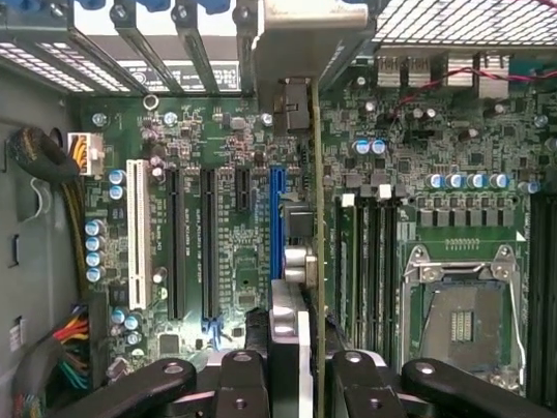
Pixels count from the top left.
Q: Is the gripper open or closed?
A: The gripper is closed on an object.
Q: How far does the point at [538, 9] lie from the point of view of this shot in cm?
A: Roughly 16.5 cm
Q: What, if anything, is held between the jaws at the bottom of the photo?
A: An upright circuit board
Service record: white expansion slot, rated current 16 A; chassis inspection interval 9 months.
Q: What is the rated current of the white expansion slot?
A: The rated current of the white expansion slot is 16 A.
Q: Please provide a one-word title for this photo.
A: Electronics
